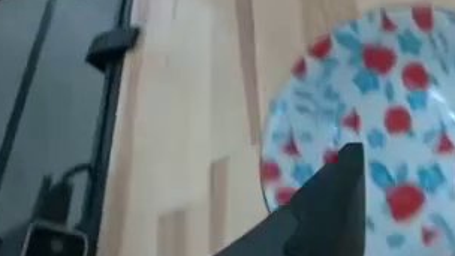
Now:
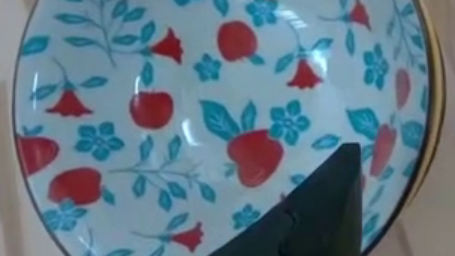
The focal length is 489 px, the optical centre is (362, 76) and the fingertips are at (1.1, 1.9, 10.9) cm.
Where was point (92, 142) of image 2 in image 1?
[299, 175]
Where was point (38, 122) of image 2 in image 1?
[273, 154]
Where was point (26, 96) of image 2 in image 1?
[269, 136]
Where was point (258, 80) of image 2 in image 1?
[410, 147]
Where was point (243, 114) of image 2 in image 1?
[398, 172]
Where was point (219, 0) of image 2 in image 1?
[388, 91]
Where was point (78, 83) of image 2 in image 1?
[297, 135]
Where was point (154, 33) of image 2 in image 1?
[344, 110]
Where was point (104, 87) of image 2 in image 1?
[310, 142]
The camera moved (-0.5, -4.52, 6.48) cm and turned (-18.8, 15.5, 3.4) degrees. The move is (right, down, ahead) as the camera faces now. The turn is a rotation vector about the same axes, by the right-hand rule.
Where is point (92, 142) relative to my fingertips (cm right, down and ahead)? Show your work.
Same point in image 1: (299, 175)
Lens distortion: small
With the camera's turn undone = (299, 175) rotated by (18.8, -15.5, -3.4) degrees = (158, 21)
Disparity in y = 21 − 142 = -121 px
Pixels from centre = 21 − 76 = -55 px
Depth = (focal length × move down − pixels from centre × move ahead) / disparity = (489 × (-4.52) − (-55) × 6.48) / (-121) = (-2210.28 − (-356.4)) / (-121) = -1853.88 / (-121) = 15.3 cm
Right of the camera ≈ -8.6 cm
Down from the camera ≈ 2.1 cm
From the fingertips = (right, down, depth) − fingertips = (-8.6, 2.1, 15.3) − (1.1, 1.9, 10.9) = (-9.7, 0.2, 4.4) cm
If I closed now, would that point be between the fingertips? no
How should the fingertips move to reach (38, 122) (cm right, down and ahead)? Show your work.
Same point in image 1: (273, 154)
Lens distortion: small
With the camera's turn undone = (273, 154) rotated by (18.8, -15.5, -3.4) degrees = (125, 1)
Disparity in y = 1 − 122 = -121 px
Pixels from centre = 1 − 76 = -75 px
Depth = (focal length × move down − pixels from centre × move ahead) / disparity = (489 × (-4.52) − (-75) × 6.48) / (-121) = (-2210.28 − (-486)) / (-121) = -1724.28 / (-121) = 14.3 cm
Right of the camera ≈ -9.7 cm
Down from the camera ≈ 1.3 cm
From the fingertips = (right, down, depth) − fingertips = (-9.7, 1.3, 14.3) − (1.1, 1.9, 10.9) = (-10.8, -0.6, 3.4) cm
If I closed now, would that point be between the fingertips? no
